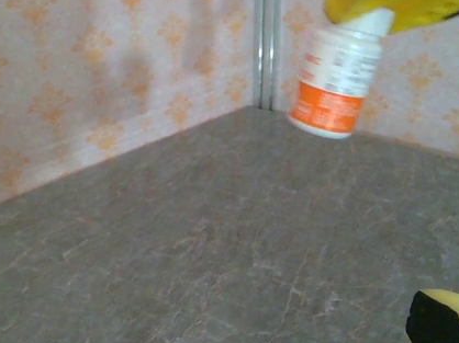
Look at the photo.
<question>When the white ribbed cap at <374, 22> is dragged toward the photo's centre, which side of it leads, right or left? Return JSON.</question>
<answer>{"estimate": "left"}</answer>
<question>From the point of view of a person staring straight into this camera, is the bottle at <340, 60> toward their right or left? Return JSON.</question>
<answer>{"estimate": "left"}</answer>
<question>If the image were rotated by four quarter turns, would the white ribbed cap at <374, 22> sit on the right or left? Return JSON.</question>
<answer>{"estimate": "right"}</answer>
